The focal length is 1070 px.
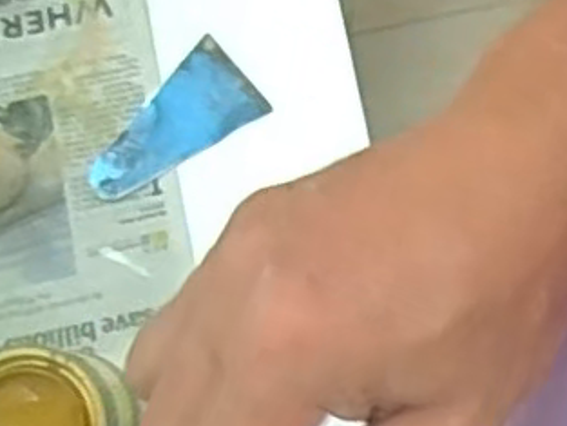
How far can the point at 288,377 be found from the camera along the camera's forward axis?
247 mm

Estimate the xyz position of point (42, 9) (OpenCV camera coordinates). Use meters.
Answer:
(-0.128, -0.108, 0.577)

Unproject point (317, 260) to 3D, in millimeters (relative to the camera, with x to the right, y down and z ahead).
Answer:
(8, 11, 256)

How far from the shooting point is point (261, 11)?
569 millimetres

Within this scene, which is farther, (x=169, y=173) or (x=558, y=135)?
(x=169, y=173)

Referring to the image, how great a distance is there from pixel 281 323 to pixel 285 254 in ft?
0.063

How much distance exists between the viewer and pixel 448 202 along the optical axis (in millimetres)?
263

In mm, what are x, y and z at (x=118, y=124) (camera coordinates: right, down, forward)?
(-86, -46, 564)

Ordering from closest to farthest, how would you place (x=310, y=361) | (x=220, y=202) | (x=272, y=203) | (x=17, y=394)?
(x=310, y=361) < (x=272, y=203) < (x=17, y=394) < (x=220, y=202)

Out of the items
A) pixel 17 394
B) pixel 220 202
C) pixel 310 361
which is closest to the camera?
pixel 310 361

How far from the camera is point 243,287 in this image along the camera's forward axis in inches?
10.13

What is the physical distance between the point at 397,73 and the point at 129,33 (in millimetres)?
858

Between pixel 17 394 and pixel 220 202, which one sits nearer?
pixel 17 394

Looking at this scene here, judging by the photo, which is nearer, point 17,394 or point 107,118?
point 17,394

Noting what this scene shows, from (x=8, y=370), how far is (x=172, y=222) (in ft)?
0.389

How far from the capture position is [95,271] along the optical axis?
55.3cm

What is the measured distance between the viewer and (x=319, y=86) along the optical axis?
0.561 meters

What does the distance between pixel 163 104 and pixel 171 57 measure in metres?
0.026

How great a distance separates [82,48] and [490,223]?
360 mm

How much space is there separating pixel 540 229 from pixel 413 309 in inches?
1.52

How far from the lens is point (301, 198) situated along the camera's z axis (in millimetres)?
277

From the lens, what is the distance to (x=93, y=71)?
1.865ft

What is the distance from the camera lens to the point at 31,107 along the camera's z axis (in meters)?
0.567
